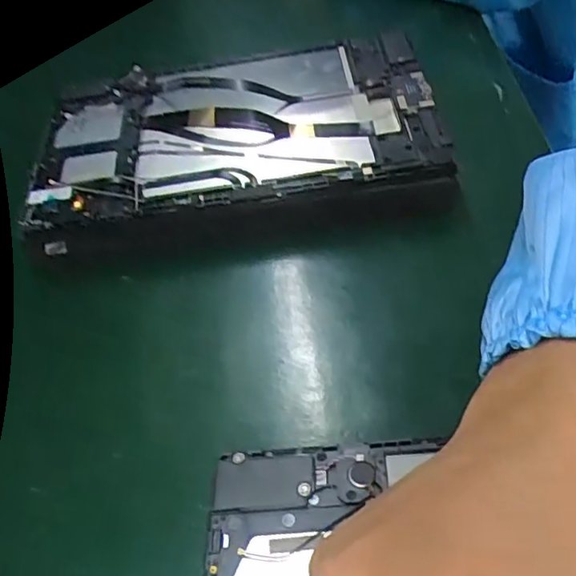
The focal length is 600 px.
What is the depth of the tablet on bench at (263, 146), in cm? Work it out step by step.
Edge pixels: (25, 196), (451, 140)
Real size ≈ 26.5 cm
Size in the image = √((451 − 25)² + (196 − 140)²) = 430 px
Depth = focal length × real size ÷ size in the image = 600 × 26.5 ÷ 430 = 37.0 cm
